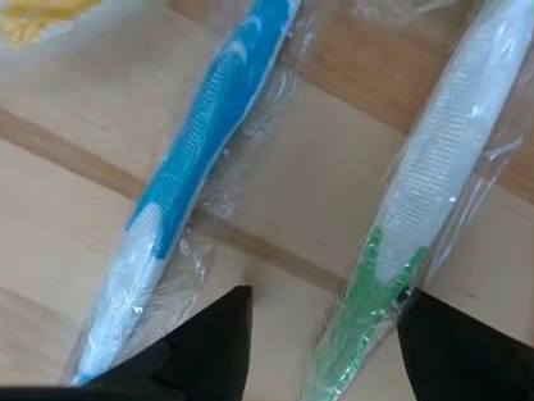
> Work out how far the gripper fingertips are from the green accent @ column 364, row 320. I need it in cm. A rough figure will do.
around 1 centimeter
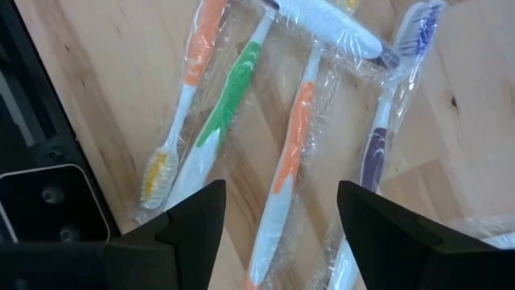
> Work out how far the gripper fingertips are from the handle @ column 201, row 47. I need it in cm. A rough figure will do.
around 9 centimeters
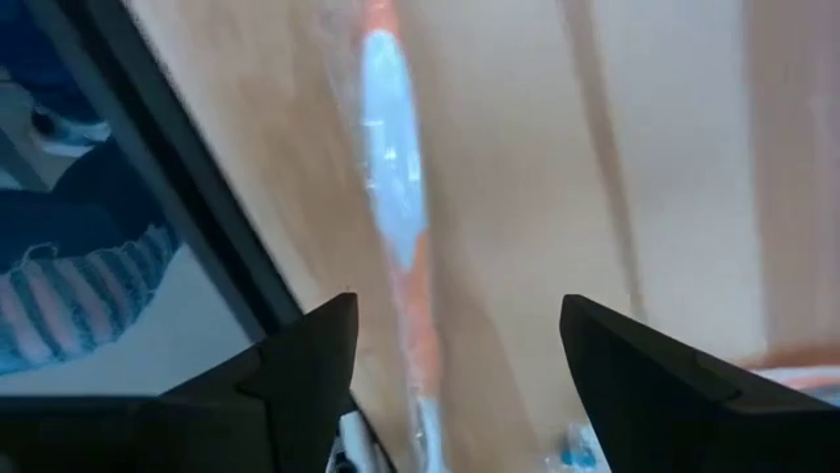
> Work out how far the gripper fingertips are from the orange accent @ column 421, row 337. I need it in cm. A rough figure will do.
around 3 centimeters
